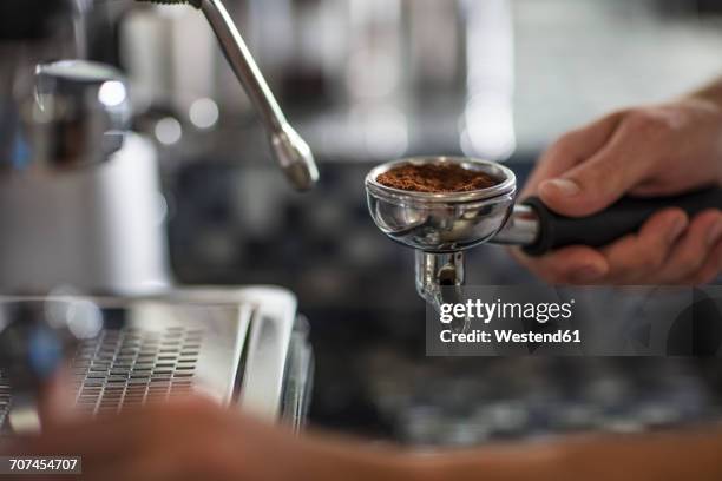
**Question:** I'd like to know the width of the stainless steel portafilter basket seen at <441, 222>. No need to be exact.
**Answer:** 7 centimeters.

**Question:** Can I get the width of the chrome machine knob? No need to be exact.
**Answer:** 6 centimeters.

**Question:** I want to know how far the chrome machine knob is from the camera. No need to be exact.
**Answer:** 91 centimeters.

**Question:** distance the stainless steel portafilter basket seen at <441, 222> and the chrome machine knob seen at <77, 113>
No need to be exact.
**Answer:** 29 centimeters.

